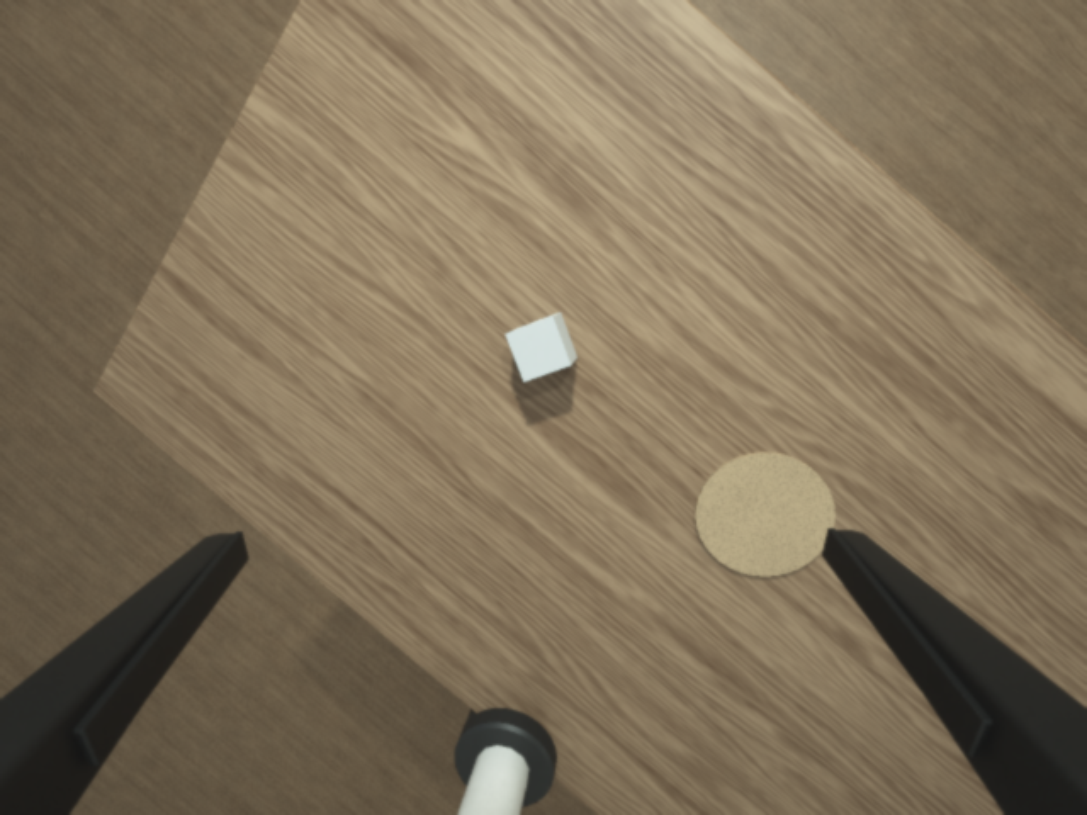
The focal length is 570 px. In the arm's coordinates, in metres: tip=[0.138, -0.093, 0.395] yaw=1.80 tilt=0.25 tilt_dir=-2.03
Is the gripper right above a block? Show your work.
Block: pixel (542, 347)
Spot straight below the gripper: (622, 335)
Offset right in the picture: about -0.051 m
Offset up in the picture: about -0.004 m
Picture right, in the arm's axes = (cos(yaw), sin(yaw)) = (cos(1.80), sin(1.80)) = (-0.227, 0.974)
Picture up, in the arm's axes = (-sin(yaw), cos(yaw)) = (-0.974, -0.227)
Move = offset right * picture right + offset up * picture up = -0.051 * (-0.227, 0.974) + (-0.004) * (-0.974, -0.227) = (0.015, -0.049) m
New position = tip + move = (0.138, -0.093) + (0.015, -0.049) = (0.153, -0.142) m
Length of the move = sqrt(0.015^2 + (-0.049)^2) = 0.051 m
Lined up (within 0.02 m)? 0.051 >= 0.02, so no
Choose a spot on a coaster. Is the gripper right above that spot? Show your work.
Coaster: pixel (765, 513)
Spot straight below the gripper: (622, 335)
Offset right in the picture: about 0.107 m
Offset up in the picture: about -0.127 m
Picture right, in the arm's axes = (cos(yaw), sin(yaw)) = (cos(1.80), sin(1.80)) = (-0.227, 0.974)
Picture up, in the arm's axes = (-sin(yaw), cos(yaw)) = (-0.974, -0.227)
Move = offset right * picture right + offset up * picture up = 0.107 * (-0.227, 0.974) + (-0.127) * (-0.974, -0.227) = (0.099, 0.133) m
New position = tip + move = (0.138, -0.093) + (0.099, 0.133) = (0.237, 0.040) m
Length of the move = sqrt(0.099^2 + 0.133^2) = 0.166 m
Lined up (within 0.02 m)? 0.166 >= 0.02, so no
